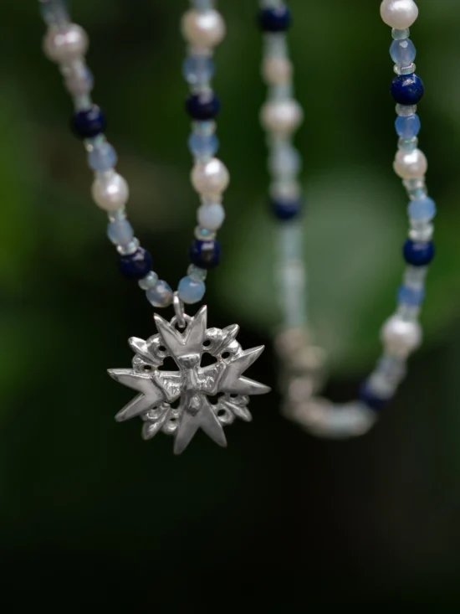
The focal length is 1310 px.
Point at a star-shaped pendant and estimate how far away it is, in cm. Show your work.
Location: (189, 382)
Endpoints: (117, 414), (263, 350)
Apparent size = √((263 − 117)² + (414 − 350)²) = 159 px
Physical size ≈ 1.9 cm
Depth = focal length × physical size ÷ apparent size = 1310 × 1.9 ÷ 159 = 15.7 cm
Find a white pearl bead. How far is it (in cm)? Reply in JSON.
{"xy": [65, 43], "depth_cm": 15.3}
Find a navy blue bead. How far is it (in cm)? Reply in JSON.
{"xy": [203, 105], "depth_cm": 15.7}
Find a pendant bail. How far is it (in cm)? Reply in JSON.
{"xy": [179, 311], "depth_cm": 15.4}
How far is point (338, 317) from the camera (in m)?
0.206
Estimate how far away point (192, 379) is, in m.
0.155
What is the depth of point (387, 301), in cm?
20.5
